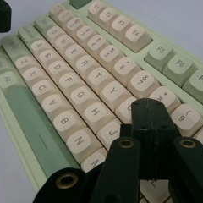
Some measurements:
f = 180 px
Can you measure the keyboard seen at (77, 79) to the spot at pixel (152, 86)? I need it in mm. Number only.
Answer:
58
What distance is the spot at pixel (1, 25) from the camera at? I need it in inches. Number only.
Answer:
6.4
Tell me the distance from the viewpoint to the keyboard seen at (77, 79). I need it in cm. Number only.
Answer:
14.4
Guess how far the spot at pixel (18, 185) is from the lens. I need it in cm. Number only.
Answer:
14.2
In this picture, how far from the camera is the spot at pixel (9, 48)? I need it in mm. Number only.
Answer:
186
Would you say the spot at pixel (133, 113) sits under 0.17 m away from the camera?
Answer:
yes
